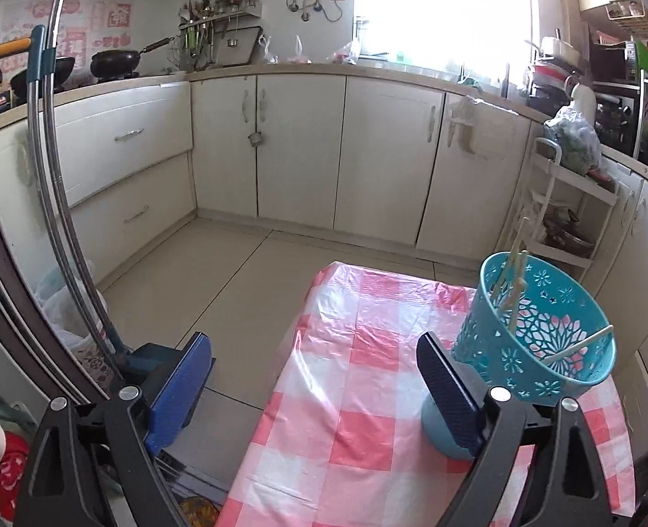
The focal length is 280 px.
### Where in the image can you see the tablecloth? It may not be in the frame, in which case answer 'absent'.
[351, 400]

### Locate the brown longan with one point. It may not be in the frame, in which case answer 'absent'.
absent

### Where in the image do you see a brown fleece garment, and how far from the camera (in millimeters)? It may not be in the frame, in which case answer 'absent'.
absent

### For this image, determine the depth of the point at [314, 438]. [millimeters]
Depth: 215 millimeters.

